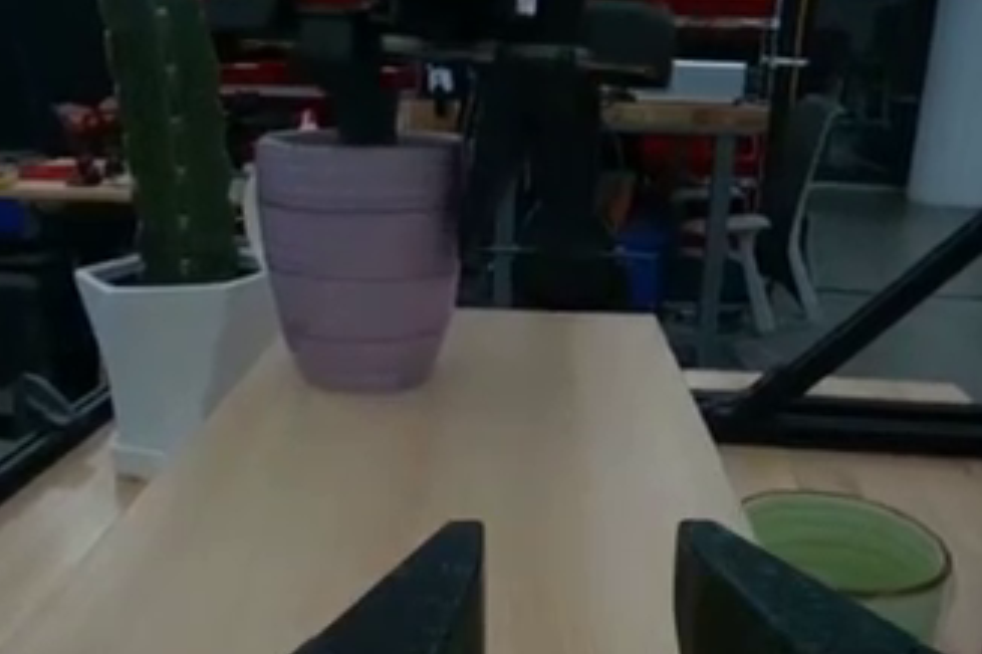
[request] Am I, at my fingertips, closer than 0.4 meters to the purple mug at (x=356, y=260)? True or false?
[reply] True.
